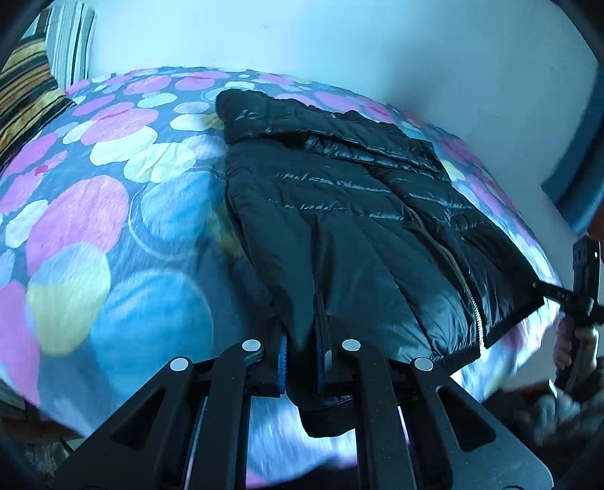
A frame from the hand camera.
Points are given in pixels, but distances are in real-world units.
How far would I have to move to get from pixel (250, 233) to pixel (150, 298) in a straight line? Approx. 9.1 cm
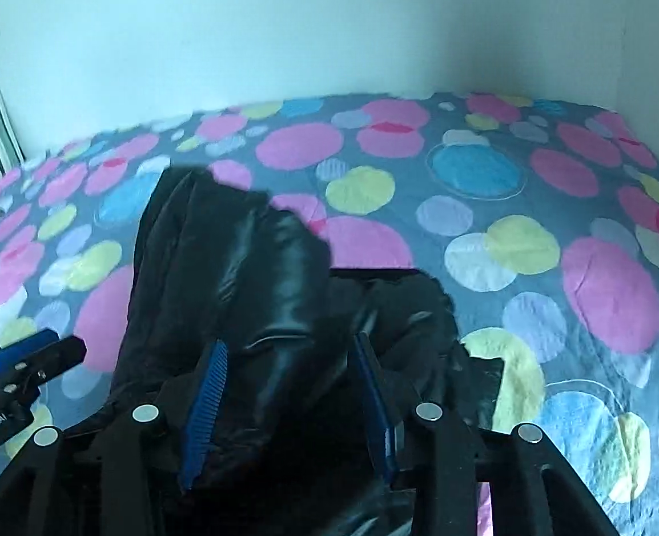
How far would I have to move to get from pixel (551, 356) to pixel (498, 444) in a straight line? Approx. 27.4 cm
